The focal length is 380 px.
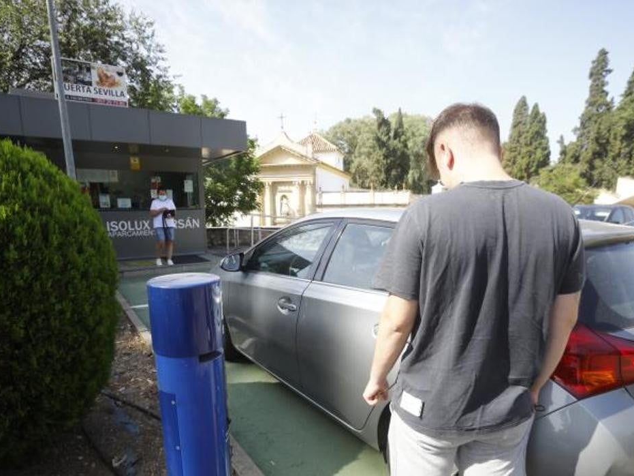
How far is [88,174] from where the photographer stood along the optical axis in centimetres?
1035

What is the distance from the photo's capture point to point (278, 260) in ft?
10.8

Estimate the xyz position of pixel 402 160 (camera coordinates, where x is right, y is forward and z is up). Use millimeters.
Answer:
(10068, 45113, 9109)

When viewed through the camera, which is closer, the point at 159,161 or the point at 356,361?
the point at 356,361

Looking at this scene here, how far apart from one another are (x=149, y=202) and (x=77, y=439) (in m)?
9.65

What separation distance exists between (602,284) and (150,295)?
6.69ft

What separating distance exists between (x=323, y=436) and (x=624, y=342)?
195 centimetres

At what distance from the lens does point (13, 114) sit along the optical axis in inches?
309

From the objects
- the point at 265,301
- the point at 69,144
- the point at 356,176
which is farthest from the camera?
the point at 356,176

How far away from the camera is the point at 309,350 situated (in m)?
2.61

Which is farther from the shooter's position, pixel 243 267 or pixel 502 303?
pixel 243 267

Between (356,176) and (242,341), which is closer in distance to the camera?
(242,341)

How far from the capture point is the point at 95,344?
2202 mm

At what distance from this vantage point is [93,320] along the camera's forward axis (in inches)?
85.0

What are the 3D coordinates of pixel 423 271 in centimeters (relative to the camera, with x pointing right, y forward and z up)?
(35, 124, -11)

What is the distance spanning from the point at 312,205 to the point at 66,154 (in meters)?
29.5

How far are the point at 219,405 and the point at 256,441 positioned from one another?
1.03 m

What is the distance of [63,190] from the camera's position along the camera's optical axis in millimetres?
2259

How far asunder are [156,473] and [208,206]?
15.8 m

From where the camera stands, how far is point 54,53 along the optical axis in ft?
24.1

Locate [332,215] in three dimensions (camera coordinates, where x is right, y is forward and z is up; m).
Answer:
(0.12, 2.91, 0.17)

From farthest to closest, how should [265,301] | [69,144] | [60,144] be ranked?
[60,144], [69,144], [265,301]

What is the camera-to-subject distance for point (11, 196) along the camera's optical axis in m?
1.89
